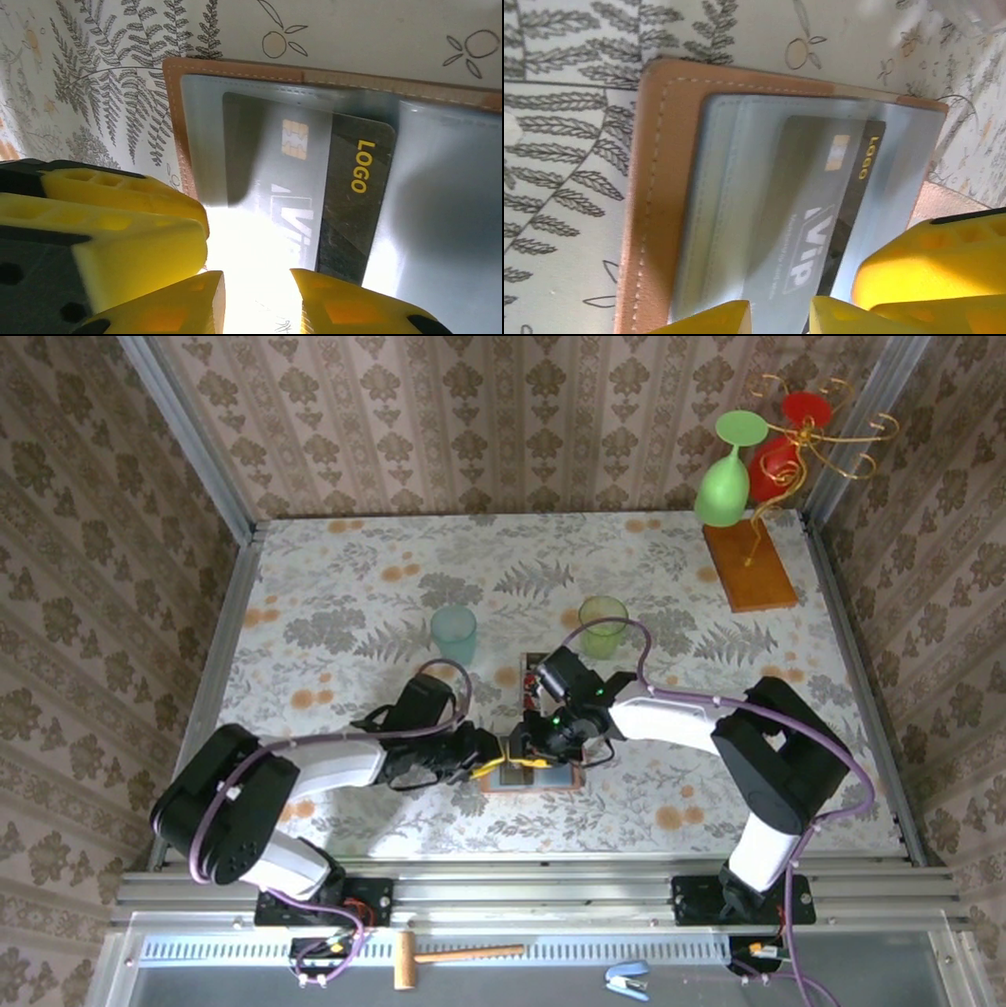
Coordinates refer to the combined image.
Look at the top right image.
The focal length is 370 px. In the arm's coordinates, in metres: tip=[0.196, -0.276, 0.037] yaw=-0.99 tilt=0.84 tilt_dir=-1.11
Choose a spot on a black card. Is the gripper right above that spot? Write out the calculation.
Black card: pixel (823, 209)
Where the gripper would land: (738, 284)
Error right in the image ≈ 0.036 m
Error up in the image ≈ 0.007 m
Image right, in the arm's axes = (cos(yaw), sin(yaw)) = (cos(-0.99), sin(-0.99)) = (0.549, -0.836)
Image up, in the arm's axes = (-sin(yaw), cos(yaw)) = (0.836, 0.549)
Move = error right × image right + error up × image up = 0.036 × (0.549, -0.836) + 0.007 × (0.836, 0.549) = (0.026, -0.026) m
New position = tip + move = (0.196, -0.276) + (0.026, -0.026) = (0.222, -0.302) m
Distance to move = √(0.026² + (-0.026)²) = 0.037 m
Lined up (within 0.02 m)? 0.037 ≥ 0.02, so no
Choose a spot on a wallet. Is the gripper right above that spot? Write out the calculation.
Wallet: pixel (657, 199)
Where the gripper would land: (738, 284)
Error right in the image ≈ -0.017 m
Error up in the image ≈ 0.036 m
Image right, in the arm's axes = (cos(yaw), sin(yaw)) = (cos(-0.99), sin(-0.99)) = (0.549, -0.836)
Image up, in the arm's axes = (-sin(yaw), cos(yaw)) = (0.836, 0.549)
Move = error right × image right + error up × image up = -0.017 × (0.549, -0.836) + 0.036 × (0.836, 0.549) = (0.021, 0.034) m
New position = tip + move = (0.196, -0.276) + (0.021, 0.034) = (0.217, -0.242) m
Distance to move = √(0.021² + 0.034²) = 0.040 m
Lined up (within 0.02 m)? 0.040 ≥ 0.02, so no
